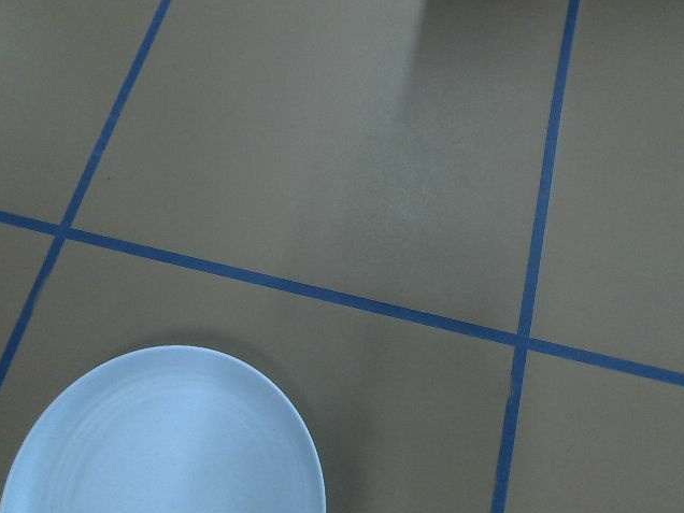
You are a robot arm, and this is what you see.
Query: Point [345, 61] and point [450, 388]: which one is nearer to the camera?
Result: point [450, 388]
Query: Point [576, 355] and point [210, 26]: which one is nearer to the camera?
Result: point [576, 355]
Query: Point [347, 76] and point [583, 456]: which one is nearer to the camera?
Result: point [583, 456]
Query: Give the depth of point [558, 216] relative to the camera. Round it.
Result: 43 centimeters
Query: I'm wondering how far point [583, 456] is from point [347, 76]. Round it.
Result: 38 centimeters
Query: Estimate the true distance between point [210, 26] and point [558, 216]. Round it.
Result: 38 centimeters
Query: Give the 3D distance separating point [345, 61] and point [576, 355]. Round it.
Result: 33 centimeters
